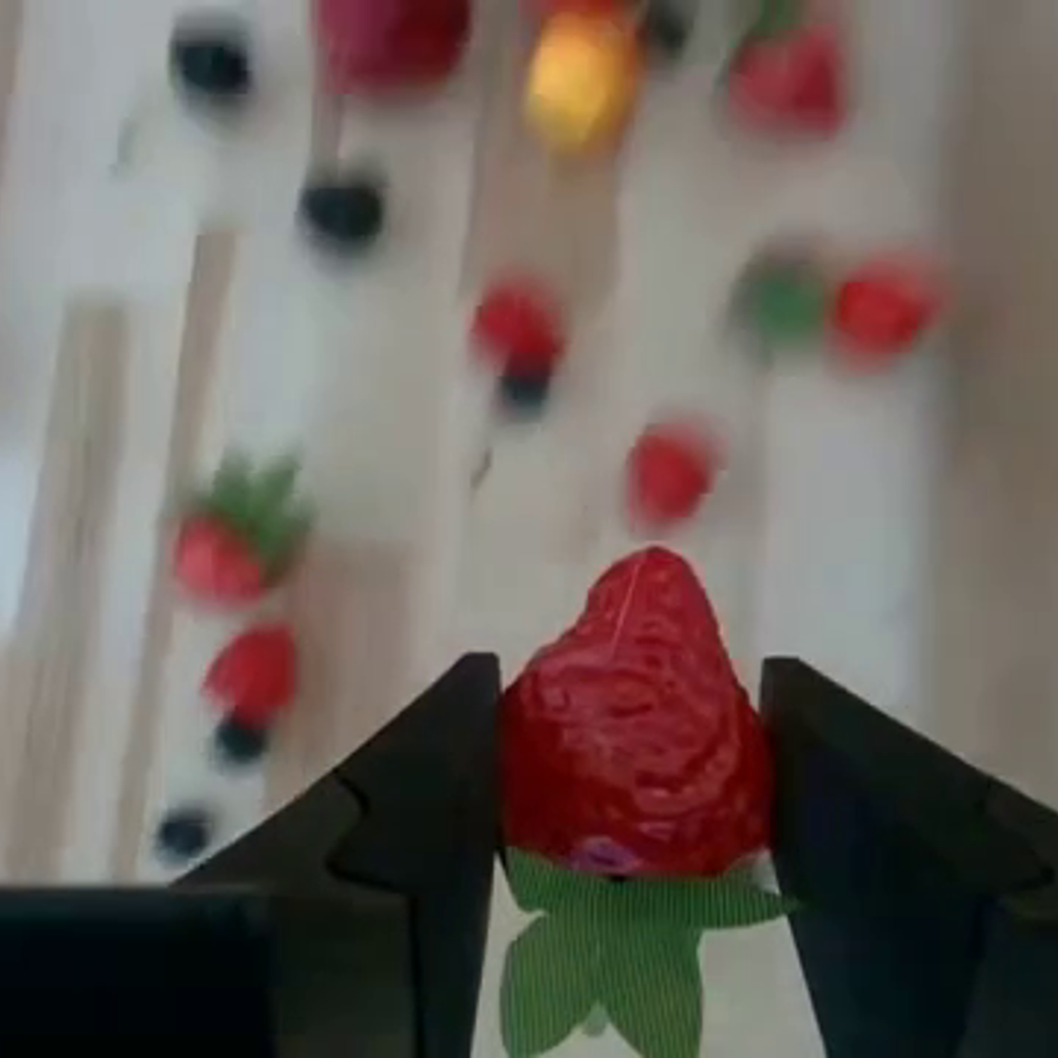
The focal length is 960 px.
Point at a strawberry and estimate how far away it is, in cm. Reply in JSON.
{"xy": [636, 750], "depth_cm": 9.3}
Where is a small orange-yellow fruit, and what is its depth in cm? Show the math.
Position in the image: (583, 72)
Edge pixels: (530, 78), (636, 85)
Size in pixels = √((636 - 530)² + (85 - 78)²) = 106 px
True size ≈ 3.0 cm
Distance from the camera = focal length × true size / size in pixels = 960 × 3.0 / 106 = 27.2 cm
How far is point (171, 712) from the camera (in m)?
0.282
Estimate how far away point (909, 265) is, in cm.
26.5
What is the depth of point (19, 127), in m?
0.321
